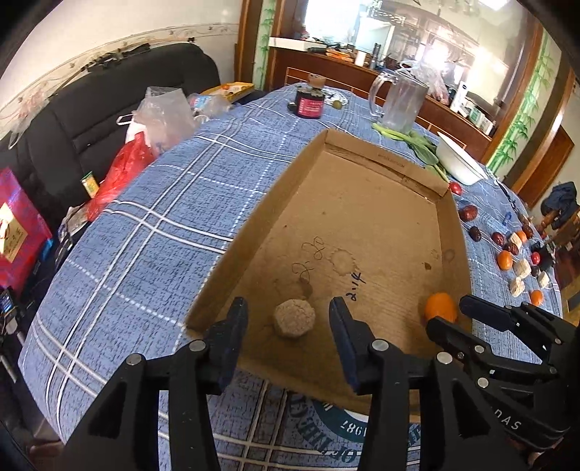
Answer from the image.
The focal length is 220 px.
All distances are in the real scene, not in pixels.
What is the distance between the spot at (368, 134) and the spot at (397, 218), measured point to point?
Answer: 0.235m.
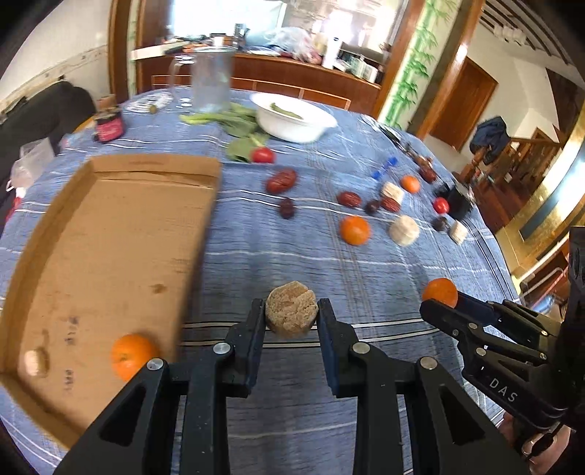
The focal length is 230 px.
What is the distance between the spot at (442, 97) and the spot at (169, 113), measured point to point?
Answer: 1.030m.
